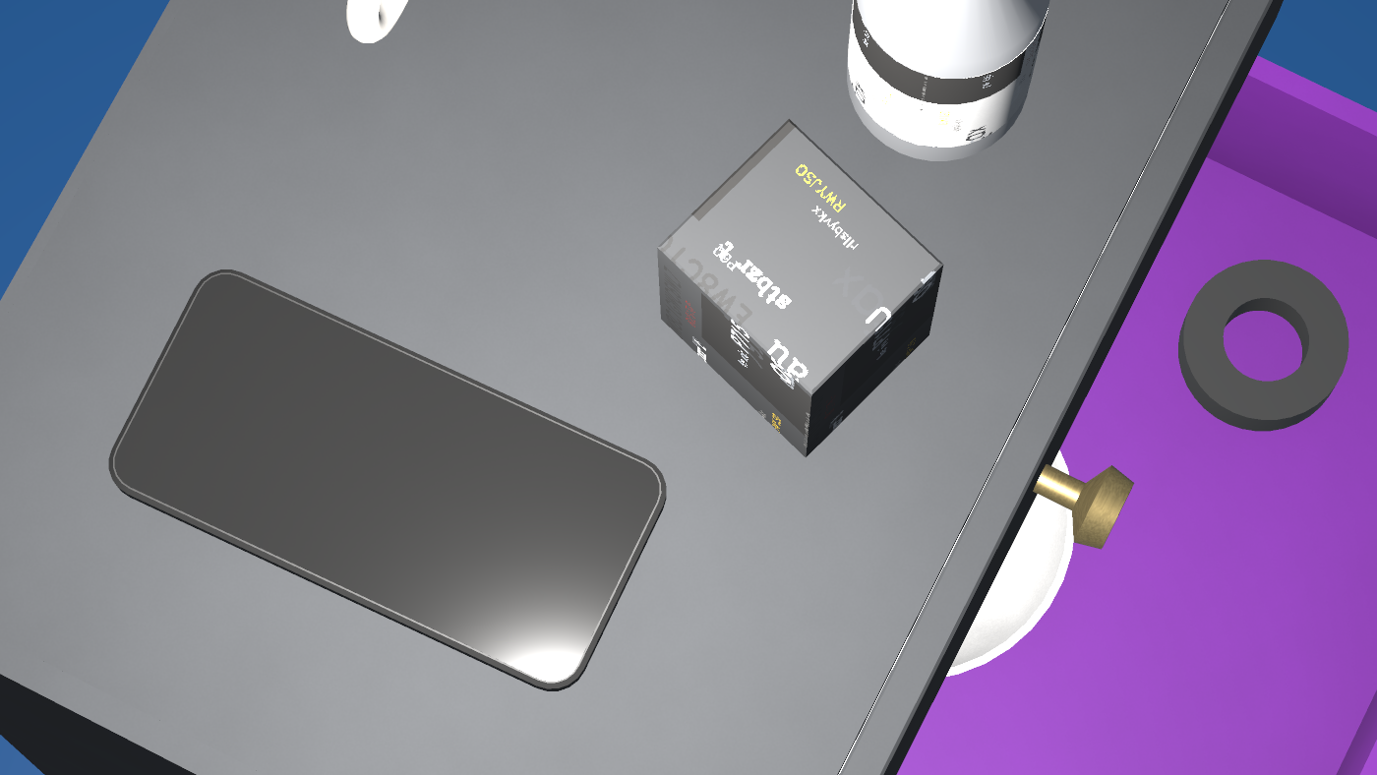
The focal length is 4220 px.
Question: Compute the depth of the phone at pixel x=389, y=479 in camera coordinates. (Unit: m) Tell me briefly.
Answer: Around 1.27 m.

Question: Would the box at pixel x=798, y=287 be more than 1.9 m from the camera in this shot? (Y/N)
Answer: N

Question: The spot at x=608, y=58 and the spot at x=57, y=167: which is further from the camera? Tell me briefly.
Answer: The spot at x=57, y=167 is deeper.

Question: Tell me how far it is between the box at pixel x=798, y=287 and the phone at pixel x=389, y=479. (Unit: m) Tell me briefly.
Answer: I'd say 0.15 m.

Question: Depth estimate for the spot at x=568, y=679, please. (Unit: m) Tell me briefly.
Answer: It's about 1.26 m away.

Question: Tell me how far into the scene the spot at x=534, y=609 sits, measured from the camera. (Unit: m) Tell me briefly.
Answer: It's 1.26 m away.

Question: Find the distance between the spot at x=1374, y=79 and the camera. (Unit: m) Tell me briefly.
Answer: 1.94 m or so.

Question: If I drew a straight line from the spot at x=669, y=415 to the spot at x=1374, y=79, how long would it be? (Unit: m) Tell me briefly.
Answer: Estimated: 0.74 m.

